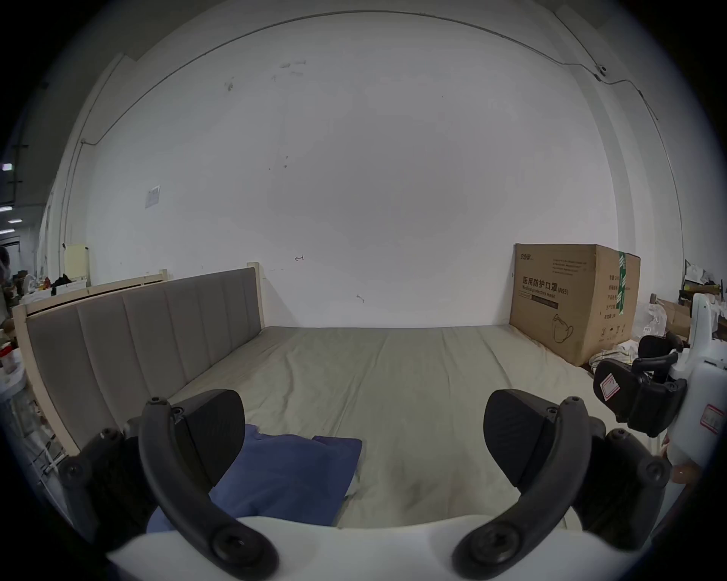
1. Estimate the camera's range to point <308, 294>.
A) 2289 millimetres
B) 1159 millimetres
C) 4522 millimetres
B
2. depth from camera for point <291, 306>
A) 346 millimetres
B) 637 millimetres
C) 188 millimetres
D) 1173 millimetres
D
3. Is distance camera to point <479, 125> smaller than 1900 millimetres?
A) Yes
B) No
A
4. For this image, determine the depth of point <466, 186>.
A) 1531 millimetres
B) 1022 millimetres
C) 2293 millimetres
B
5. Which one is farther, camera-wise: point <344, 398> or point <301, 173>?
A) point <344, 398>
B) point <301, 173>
B
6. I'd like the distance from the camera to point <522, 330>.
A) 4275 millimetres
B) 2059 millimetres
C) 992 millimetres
C
